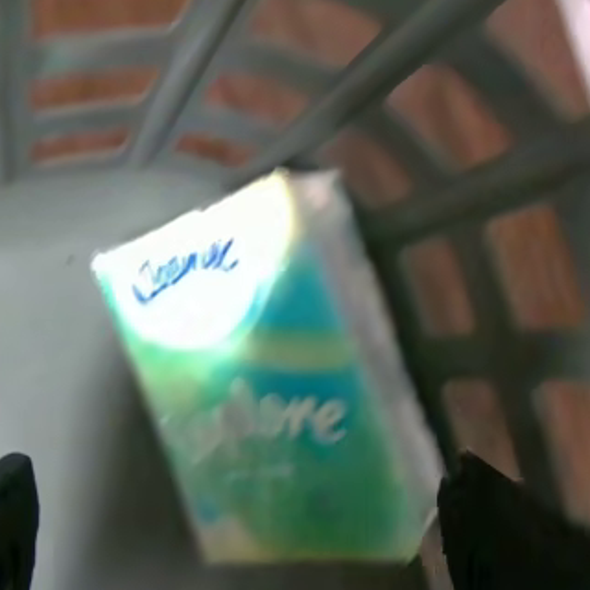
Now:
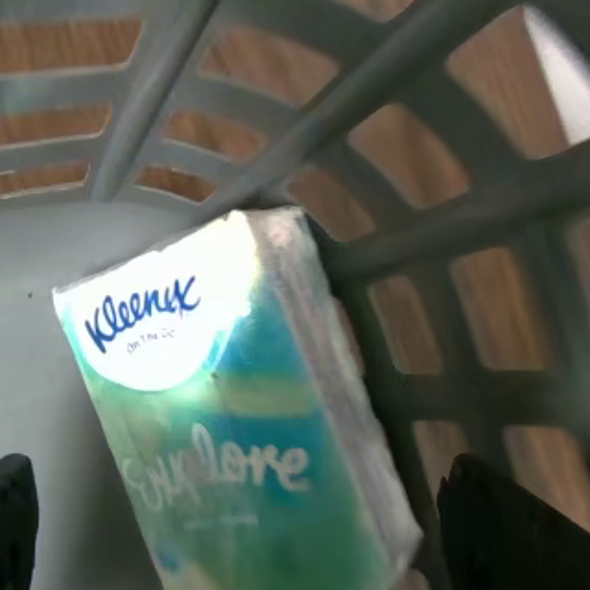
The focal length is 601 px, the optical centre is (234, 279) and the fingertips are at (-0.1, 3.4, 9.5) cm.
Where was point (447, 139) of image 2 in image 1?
[484, 98]
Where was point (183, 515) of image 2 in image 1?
[222, 467]
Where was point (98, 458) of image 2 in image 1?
[135, 418]
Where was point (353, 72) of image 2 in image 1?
[393, 33]
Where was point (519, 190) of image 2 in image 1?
[550, 152]
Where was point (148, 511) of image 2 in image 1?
[187, 465]
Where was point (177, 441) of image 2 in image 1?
[217, 396]
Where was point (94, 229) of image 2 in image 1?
[132, 196]
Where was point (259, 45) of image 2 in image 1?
[302, 6]
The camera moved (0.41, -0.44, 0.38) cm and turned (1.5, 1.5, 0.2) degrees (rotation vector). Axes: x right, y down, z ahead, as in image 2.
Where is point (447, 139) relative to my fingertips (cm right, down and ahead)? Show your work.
Match in image 1: (484, 98)
Lens distortion: small
With the camera's turn undone = (484, 98) rotated by (-1.5, -1.5, -0.2) degrees = (463, 116)
Shift in y = 116 - 139 = -23 px
Pixels from centre = 116 - 279 = -163 px
Depth = (focal length × move down - pixels from centre × move ahead) / shift = (601 × (-0.44) - (-163) × 0.38) / (-23) = (-264.44 - (-61.94)) / (-23) = -202.5 / (-23) = 8.8 cm
Right of the camera = (x - centre x) × depth / focal length = (447 - 234) × 8.8 / 601 = 3.1 cm
Down from the camera = (y - centre y) × depth / focal length = (139 - 279) × 8.8 / 601 = -2.0 cm
From the fingertips = (right, down, depth) - fingertips = (3.1, -2.0, 8.8) - (-0.1, 3.4, 9.5) = (3.2, -5.4, -0.7) cm
Between the fingers? no
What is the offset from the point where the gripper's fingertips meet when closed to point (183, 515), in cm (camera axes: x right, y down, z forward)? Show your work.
Match in image 1: (222, 467)
Lens distortion: small
With the camera's turn undone = (222, 467) rotated by (-1.5, -1.5, -0.2) degrees = (207, 485)
Shift in y = 485 - 515 = -30 px
Pixels from centre = 485 - 279 = 206 px
Depth = (focal length × move down - pixels from centre × move ahead) / shift = (601 × (-0.44) - 206 × 0.38) / (-30) = (-264.44 - 78.28) / (-30) = -342.72 / (-30) = 11.4 cm
Right of the camera = (x - centre x) × depth / focal length = (183 - 234) × 11.4 / 601 = -1.0 cm
Down from the camera = (y - centre y) × depth / focal length = (515 - 279) × 11.4 / 601 = 4.5 cm
From the fingertips = (right, down, depth) - fingertips = (-1.0, 4.5, 11.4) - (-0.1, 3.4, 9.5) = (-0.9, 1.1, 1.9) cm
Between the fingers? no
